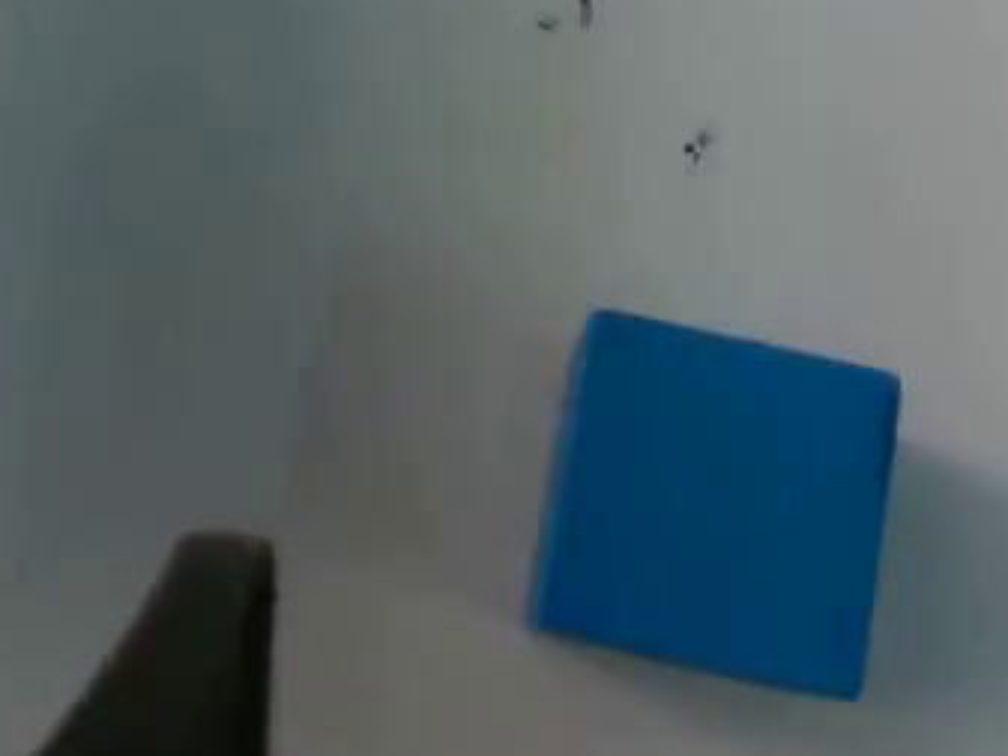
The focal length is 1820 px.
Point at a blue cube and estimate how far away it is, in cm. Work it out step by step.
Position in the image: (722, 464)
Edges: (551, 469), (882, 538)
Span in pixels = √((882 − 551)² + (538 − 469)²) = 338 px
Physical span ≈ 5.0 cm
Distance from the camera = focal length × physical span / span in pixels = 1820 × 5.0 / 338 = 26.9 cm
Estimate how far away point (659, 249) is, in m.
0.338
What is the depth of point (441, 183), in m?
0.344
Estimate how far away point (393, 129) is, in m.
0.348
